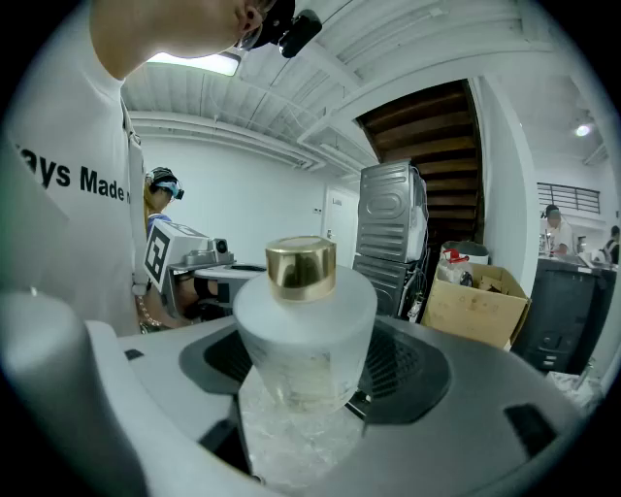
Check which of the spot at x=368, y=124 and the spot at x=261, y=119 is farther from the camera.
The spot at x=261, y=119
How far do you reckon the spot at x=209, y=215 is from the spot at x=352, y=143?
2.30 m
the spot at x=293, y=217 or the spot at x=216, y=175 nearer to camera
The spot at x=216, y=175
